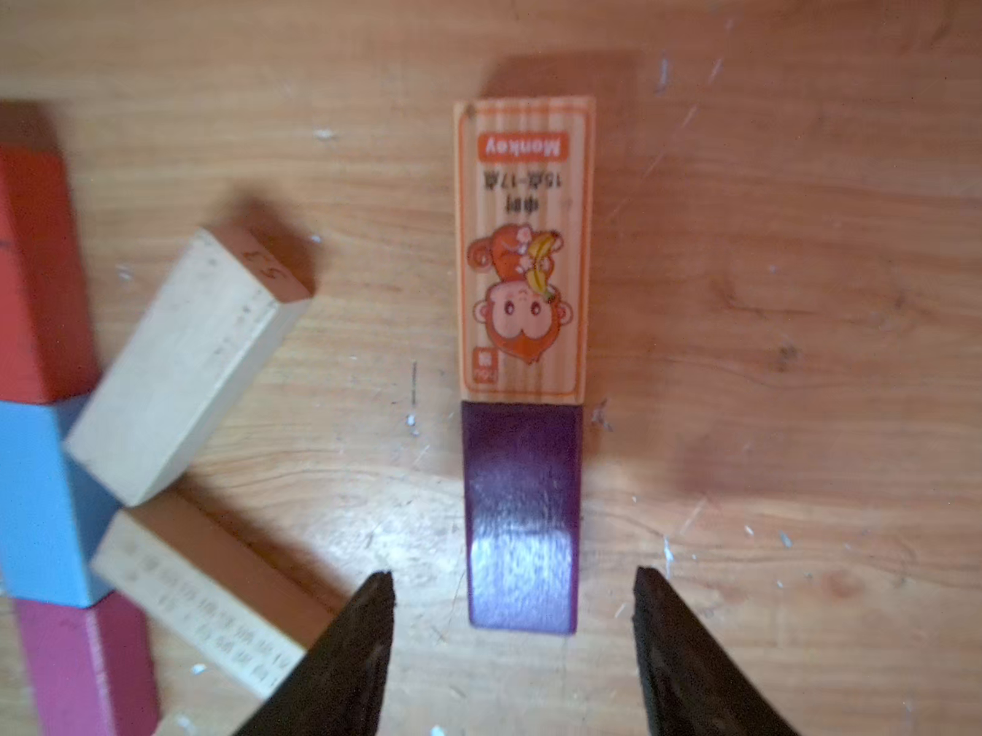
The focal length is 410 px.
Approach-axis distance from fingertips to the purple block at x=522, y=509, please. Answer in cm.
Looks like 1.1 centimeters.
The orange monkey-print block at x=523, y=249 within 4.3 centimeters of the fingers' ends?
no
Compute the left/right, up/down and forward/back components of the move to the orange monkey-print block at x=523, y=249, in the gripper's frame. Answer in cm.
It's 0.1 centimeters to the right, 6.8 centimeters up and 2.5 centimeters forward.
